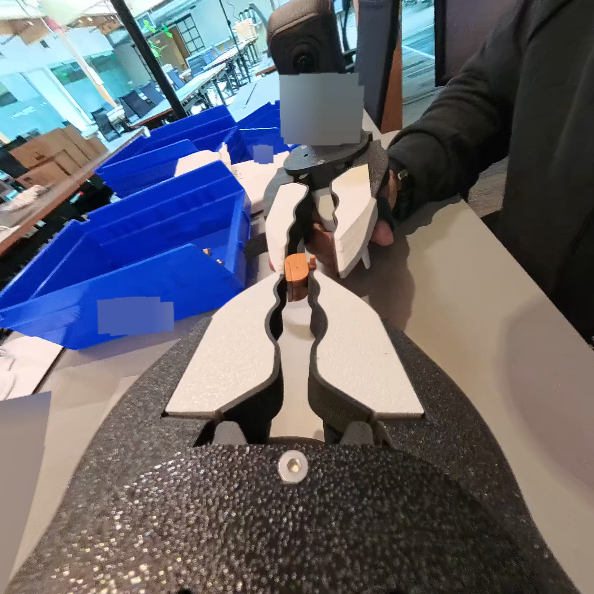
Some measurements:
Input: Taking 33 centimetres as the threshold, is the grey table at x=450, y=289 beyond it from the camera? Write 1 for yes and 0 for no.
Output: 0
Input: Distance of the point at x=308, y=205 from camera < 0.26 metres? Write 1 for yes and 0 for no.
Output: 1
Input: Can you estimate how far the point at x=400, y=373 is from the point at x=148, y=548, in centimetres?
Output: 6.6 centimetres
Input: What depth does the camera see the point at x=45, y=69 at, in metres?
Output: 4.661 metres
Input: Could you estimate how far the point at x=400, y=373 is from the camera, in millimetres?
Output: 73 millimetres
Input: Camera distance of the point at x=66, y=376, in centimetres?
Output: 32.8 centimetres
